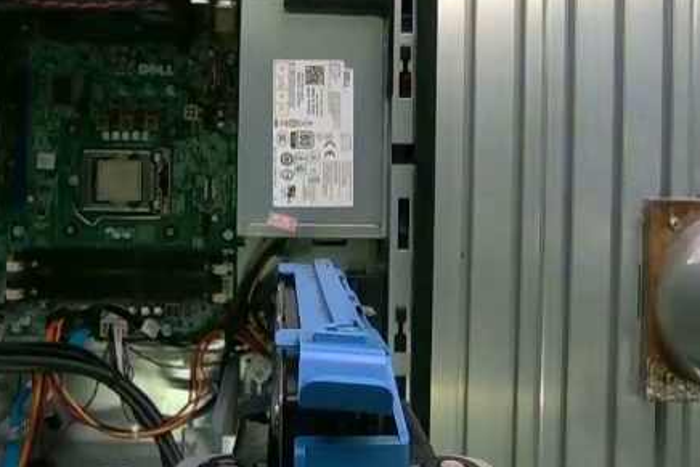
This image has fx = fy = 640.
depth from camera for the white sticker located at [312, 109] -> 33.6 centimeters
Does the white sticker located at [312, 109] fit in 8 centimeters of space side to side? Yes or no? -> Yes
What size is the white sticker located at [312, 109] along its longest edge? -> 7.6 centimeters
